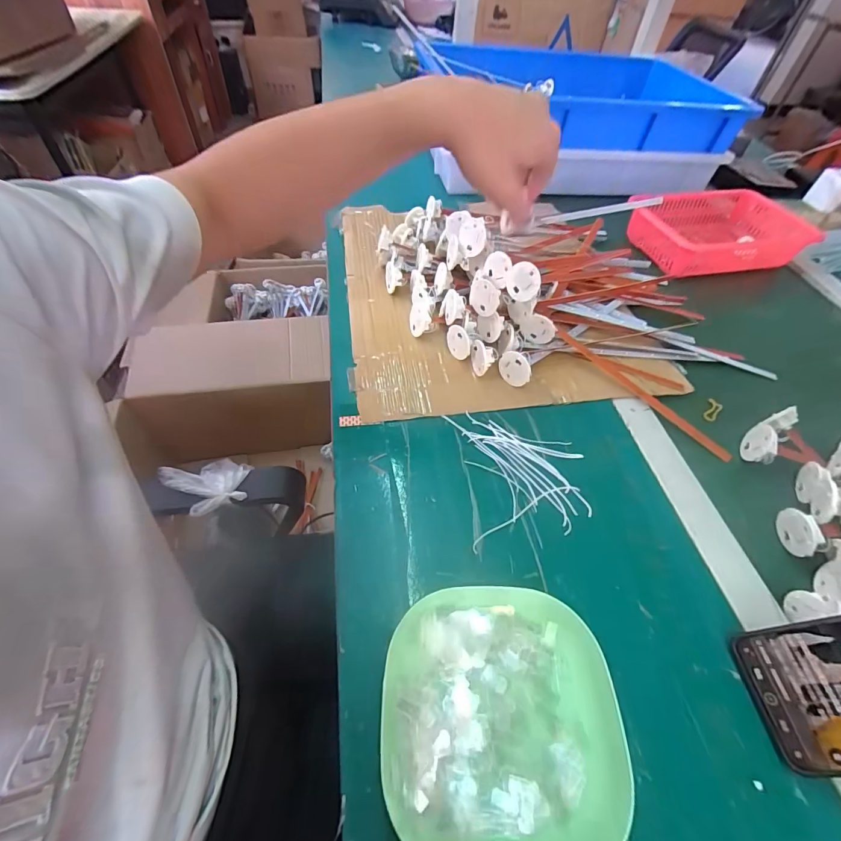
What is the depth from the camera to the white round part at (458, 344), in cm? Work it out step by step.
Edge pixels: (451, 325), (465, 359)
Physical size across the line of sight ~ 4.2 cm
Size in the image = sqrt((465 - 451)**2 + (359 - 325)**2) = 37 px
Focal length ~ 400 px
Depth = focal length * physical size / size in the image = 400 * 4.2 / 37 = 45.4 cm
